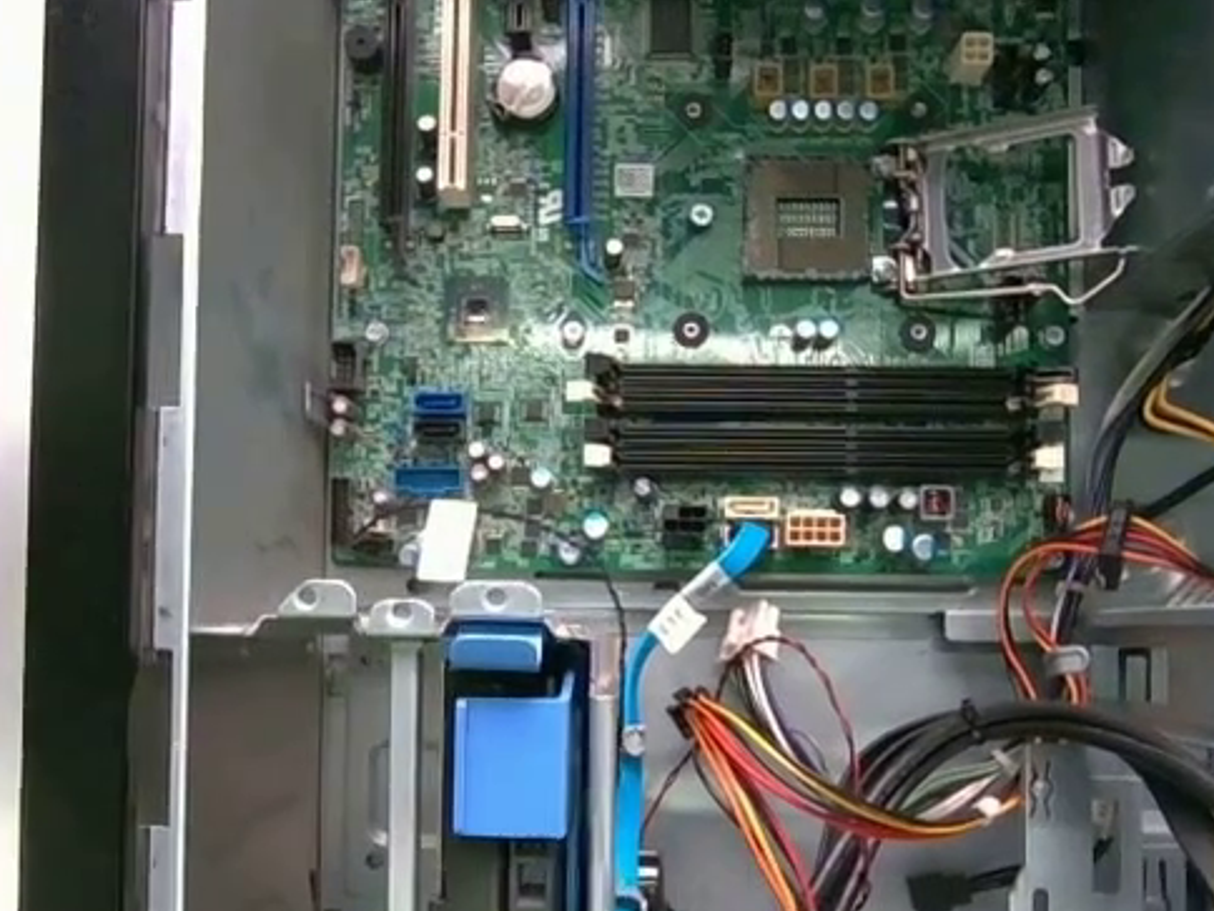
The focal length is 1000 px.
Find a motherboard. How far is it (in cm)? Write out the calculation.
Pixel: (640, 317)
Endpoints: (338, 269), (1042, 285)
Span in the image = √((1042 - 338)² + (285 - 269)²) = 704 px
True span ≈ 23.2 cm
Depth = focal length × true span / span in the image = 1000 × 23.2 / 704 = 33.0 cm
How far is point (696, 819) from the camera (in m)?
0.341
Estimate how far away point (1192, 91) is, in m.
0.270
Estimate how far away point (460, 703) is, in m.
0.188
